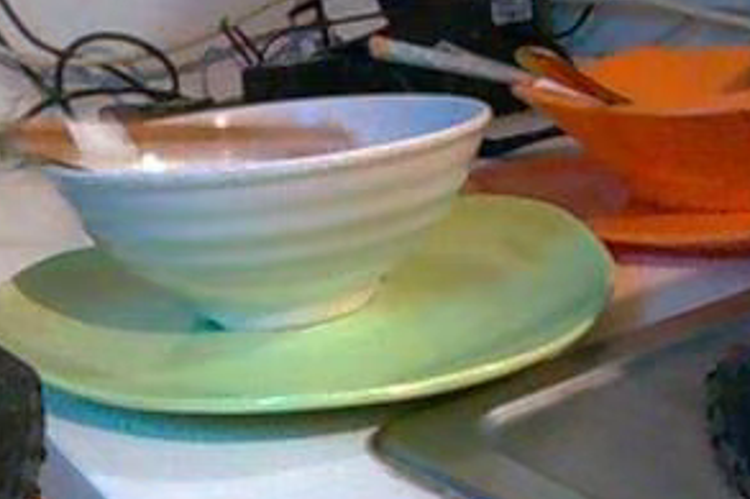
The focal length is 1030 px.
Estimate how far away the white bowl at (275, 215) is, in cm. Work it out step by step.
True size ≈ 11.8 cm
Edge pixels: (98, 244), (459, 186)
Size in the image = √((459 − 98)² + (244 − 186)²) = 366 px
Depth = focal length × true size / size in the image = 1030 × 11.8 / 366 = 33.2 cm
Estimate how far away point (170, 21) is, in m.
0.876
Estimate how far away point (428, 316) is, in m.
0.341
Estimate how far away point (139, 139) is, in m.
0.361
